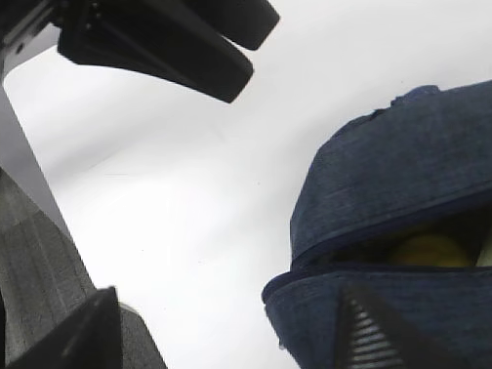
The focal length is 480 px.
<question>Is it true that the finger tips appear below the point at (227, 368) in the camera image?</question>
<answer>No.</answer>
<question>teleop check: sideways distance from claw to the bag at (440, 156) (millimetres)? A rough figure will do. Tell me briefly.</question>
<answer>99 mm right, roughly.</answer>
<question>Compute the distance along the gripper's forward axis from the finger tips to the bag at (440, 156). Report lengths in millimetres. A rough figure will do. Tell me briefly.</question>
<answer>About 108 mm, forward only.</answer>
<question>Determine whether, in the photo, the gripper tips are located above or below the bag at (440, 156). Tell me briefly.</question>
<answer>In the photo, the gripper tips are below the bag at (440, 156).</answer>
